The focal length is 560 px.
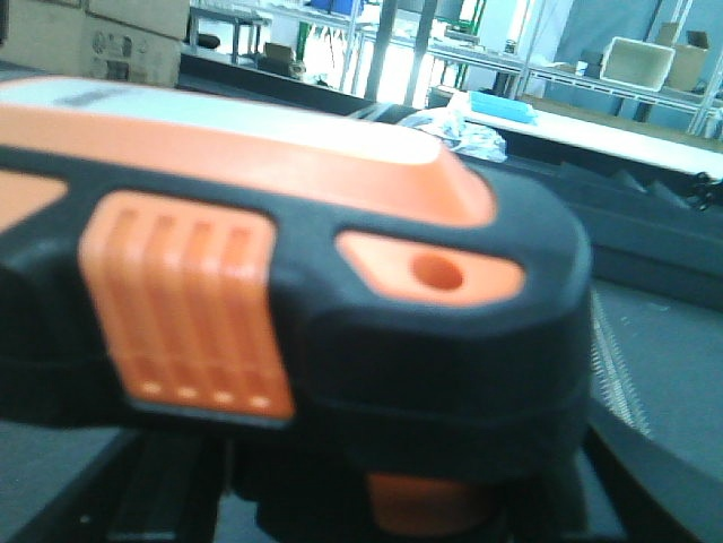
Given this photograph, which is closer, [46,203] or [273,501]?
[46,203]

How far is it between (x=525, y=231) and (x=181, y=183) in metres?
0.041

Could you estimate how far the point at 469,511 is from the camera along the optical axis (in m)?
0.091

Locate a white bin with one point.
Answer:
(638, 58)

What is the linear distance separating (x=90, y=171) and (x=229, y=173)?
0.63 inches

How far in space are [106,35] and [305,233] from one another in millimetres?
877

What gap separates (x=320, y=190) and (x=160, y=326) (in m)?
0.024

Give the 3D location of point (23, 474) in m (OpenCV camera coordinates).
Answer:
(-0.173, 0.113, 0.291)

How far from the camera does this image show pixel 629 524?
0.079 m

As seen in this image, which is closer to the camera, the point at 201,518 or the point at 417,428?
the point at 417,428

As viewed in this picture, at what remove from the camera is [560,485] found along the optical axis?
0.082 m

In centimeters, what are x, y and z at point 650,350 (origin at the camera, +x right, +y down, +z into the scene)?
(28.2, 9.2, 54.8)

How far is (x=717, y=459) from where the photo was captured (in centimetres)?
41.7

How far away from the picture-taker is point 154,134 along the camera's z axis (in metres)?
0.076

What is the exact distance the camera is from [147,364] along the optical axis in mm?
64

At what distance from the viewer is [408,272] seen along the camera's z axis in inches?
2.40

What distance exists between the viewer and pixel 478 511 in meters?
0.092
